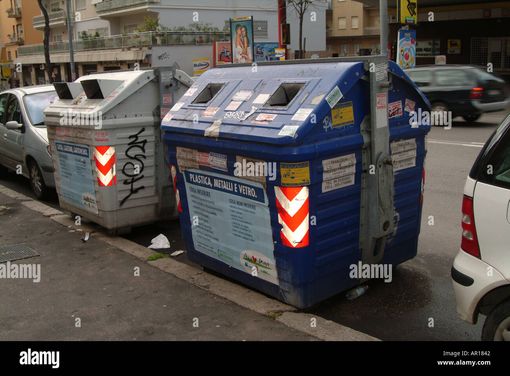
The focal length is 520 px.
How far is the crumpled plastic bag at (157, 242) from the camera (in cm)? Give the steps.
Endpoints: (147, 247), (170, 245)
Real size ≈ 27.0 cm
Apparent size = √((170 - 147)² + (247 - 245)²) = 23 px
Distance from the camera = focal length × real size / apparent size = 520 × 27.0 / 23 = 610.4 cm
